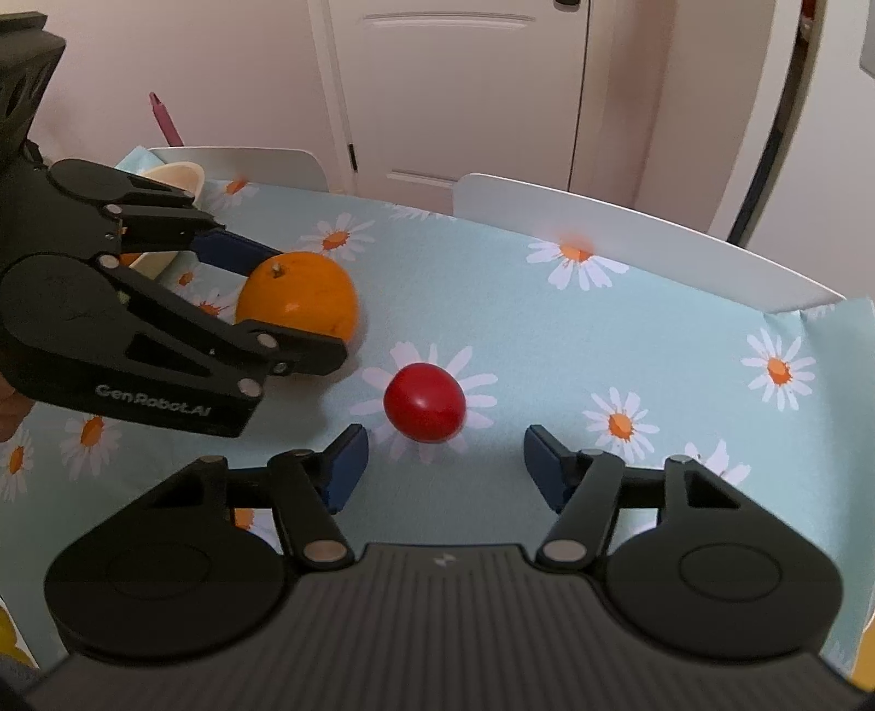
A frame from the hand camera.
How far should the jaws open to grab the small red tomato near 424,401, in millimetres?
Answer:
34 millimetres
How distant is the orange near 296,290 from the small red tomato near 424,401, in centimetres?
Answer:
7.1 centimetres
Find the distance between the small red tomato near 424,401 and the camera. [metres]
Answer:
0.156 metres
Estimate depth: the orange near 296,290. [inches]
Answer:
6.4 inches
